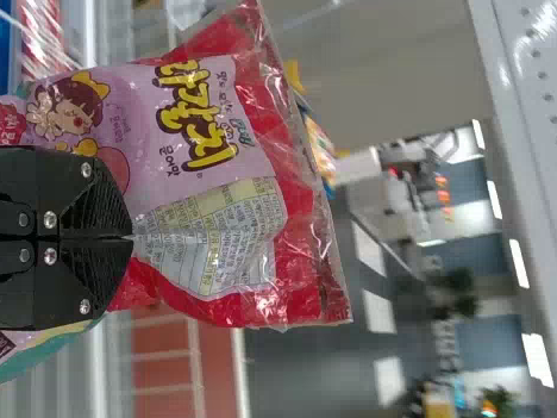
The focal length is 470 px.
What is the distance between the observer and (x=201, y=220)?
0.182 m

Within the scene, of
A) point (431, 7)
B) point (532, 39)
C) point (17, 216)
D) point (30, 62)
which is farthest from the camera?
point (431, 7)

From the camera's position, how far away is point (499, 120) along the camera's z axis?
0.304m

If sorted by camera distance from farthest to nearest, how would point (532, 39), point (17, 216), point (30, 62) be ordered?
point (30, 62) → point (532, 39) → point (17, 216)

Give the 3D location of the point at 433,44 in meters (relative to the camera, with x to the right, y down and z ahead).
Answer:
(0.551, -0.582, 1.676)

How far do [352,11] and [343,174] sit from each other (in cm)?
107.5

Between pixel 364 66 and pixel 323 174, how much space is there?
0.457 m

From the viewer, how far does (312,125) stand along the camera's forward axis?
1.602 metres

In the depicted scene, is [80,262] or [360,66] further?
[360,66]

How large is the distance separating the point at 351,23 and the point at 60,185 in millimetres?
1745

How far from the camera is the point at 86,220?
149mm

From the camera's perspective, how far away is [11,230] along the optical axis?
11.8 centimetres

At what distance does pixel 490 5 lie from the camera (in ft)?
1.070

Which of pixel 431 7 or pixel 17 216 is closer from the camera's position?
pixel 17 216

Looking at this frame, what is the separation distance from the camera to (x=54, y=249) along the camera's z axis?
0.133 meters

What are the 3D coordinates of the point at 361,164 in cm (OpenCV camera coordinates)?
(45.8, -24.2, 260.3)

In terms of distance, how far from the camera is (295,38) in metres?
1.786

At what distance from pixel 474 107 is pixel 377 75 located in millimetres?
606

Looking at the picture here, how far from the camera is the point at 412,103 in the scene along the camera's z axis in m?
2.035

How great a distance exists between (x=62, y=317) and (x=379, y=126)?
2.168 metres

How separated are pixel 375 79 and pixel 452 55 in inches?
11.48

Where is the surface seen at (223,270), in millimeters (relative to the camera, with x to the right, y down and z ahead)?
(-22, 25, 189)
